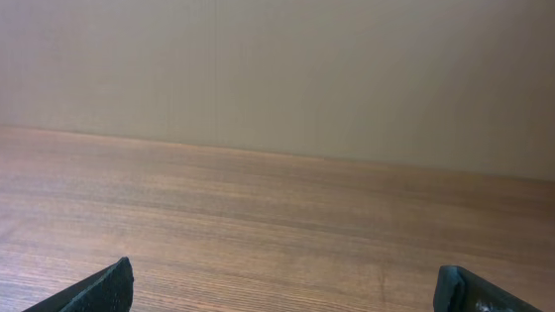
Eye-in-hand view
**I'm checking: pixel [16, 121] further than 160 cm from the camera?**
No

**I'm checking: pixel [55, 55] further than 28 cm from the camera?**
Yes

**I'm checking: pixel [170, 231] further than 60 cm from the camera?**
No

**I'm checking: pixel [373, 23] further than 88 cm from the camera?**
No

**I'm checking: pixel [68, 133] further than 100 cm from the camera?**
No

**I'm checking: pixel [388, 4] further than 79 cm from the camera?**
No

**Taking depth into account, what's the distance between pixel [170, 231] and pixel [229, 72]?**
31.9 cm

